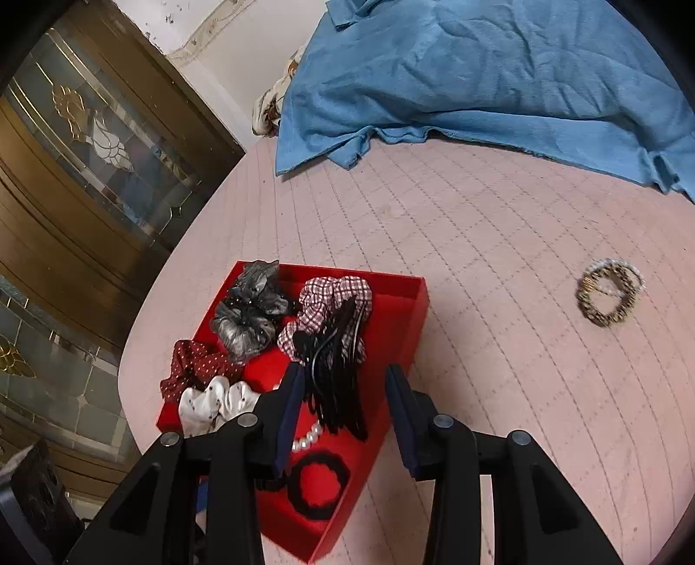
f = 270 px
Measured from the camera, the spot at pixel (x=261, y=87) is 73.0 cm away.
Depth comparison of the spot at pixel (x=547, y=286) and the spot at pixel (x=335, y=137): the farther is the spot at pixel (x=335, y=137).
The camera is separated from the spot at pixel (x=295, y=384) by 10.3 cm.
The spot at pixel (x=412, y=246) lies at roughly 26.3 cm from the camera.
